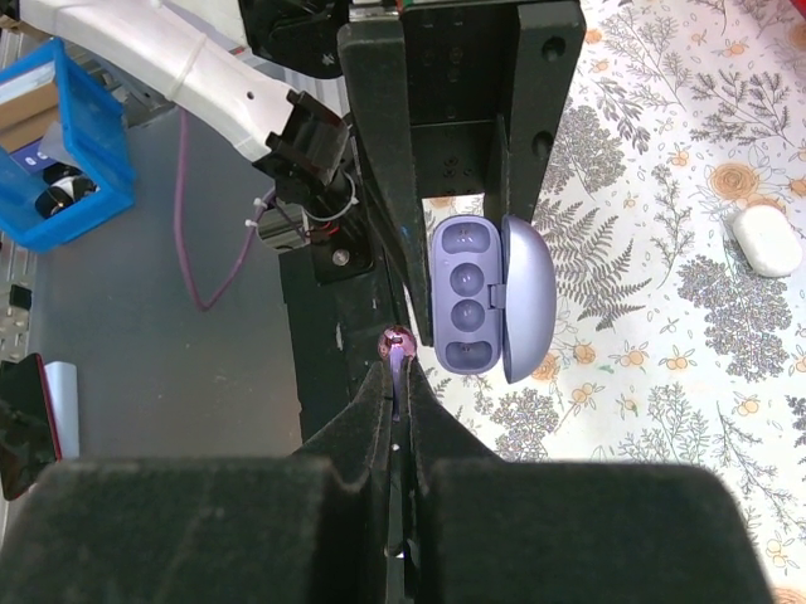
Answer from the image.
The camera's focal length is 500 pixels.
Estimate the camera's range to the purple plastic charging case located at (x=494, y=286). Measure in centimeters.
19.4 cm.
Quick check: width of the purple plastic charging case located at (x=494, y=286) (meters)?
0.047 m.
